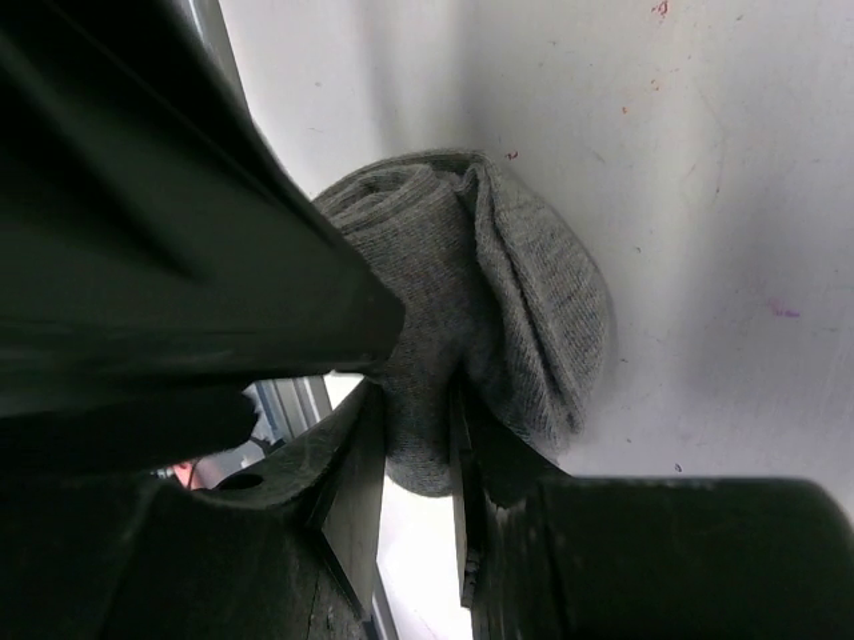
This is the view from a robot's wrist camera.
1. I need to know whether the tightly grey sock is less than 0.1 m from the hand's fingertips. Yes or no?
yes
